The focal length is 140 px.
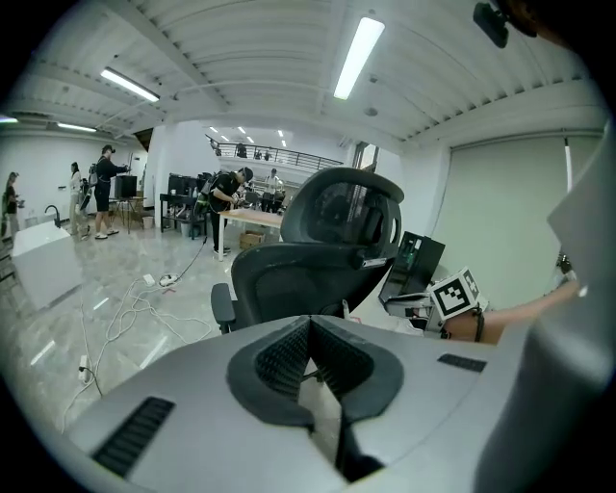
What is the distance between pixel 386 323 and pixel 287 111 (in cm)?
383.2

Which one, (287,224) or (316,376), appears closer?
(287,224)

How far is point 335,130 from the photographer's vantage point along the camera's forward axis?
239.4 centimetres

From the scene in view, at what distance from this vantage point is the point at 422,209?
79.99 inches

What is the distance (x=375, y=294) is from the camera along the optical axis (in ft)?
7.098

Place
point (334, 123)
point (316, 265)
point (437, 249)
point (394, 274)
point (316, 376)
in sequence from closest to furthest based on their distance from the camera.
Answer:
point (316, 265)
point (316, 376)
point (437, 249)
point (394, 274)
point (334, 123)

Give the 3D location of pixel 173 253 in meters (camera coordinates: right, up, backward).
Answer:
(-2.185, -0.133, -1.882)

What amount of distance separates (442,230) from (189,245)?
4.352 metres

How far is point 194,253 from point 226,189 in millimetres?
1199

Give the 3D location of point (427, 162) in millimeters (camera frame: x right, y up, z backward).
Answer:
(2077, 1444, -1887)

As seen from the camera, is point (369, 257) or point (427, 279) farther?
point (427, 279)

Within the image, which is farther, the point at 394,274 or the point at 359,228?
the point at 394,274

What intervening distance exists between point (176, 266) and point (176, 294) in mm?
659

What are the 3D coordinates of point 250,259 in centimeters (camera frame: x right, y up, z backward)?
(-8.8, -2.2, -21.7)

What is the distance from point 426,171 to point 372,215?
278.4 centimetres

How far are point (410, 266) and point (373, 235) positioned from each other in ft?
5.741

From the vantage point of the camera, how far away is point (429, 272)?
1.546m

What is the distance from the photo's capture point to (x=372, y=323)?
4.995 feet

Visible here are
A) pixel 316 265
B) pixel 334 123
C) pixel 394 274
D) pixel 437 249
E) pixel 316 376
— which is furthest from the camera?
pixel 334 123

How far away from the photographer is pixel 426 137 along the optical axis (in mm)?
1781

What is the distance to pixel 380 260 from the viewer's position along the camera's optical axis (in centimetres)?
29.6

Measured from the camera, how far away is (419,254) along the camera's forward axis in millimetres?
1469

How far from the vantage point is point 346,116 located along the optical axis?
7.284 feet
